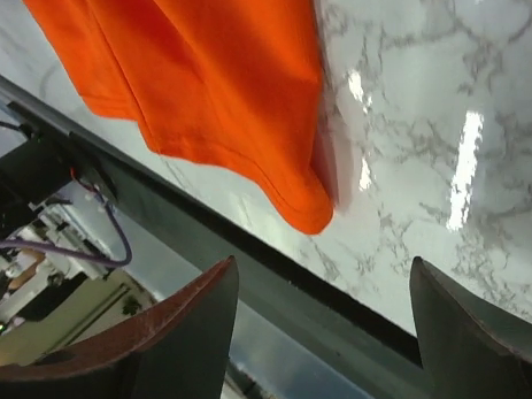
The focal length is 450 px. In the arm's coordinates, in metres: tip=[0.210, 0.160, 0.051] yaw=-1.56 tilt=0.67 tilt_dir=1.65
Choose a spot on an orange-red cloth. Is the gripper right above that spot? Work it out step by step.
Orange-red cloth: pixel (182, 31)
Going straight down, the gripper lands at: (395, 190)
Gap right in the image ≈ -0.085 m
Gap up in the image ≈ 0.042 m
Image right, in the arm's axes = (cos(yaw), sin(yaw)) = (cos(-1.56), sin(-1.56)) = (0.011, -1.000)
Image up, in the arm's axes = (-sin(yaw), cos(yaw)) = (1.000, 0.011)
Move = gap right × image right + gap up × image up = -0.085 × (0.011, -1.000) + 0.042 × (1.000, 0.011) = (0.041, 0.085) m
Target = tip + move = (0.210, 0.160) + (0.041, 0.085) = (0.251, 0.245) m
Distance to move = √(0.041² + 0.085²) = 0.094 m
Lined up (within 0.02 m)? 0.094 ≥ 0.02, so no
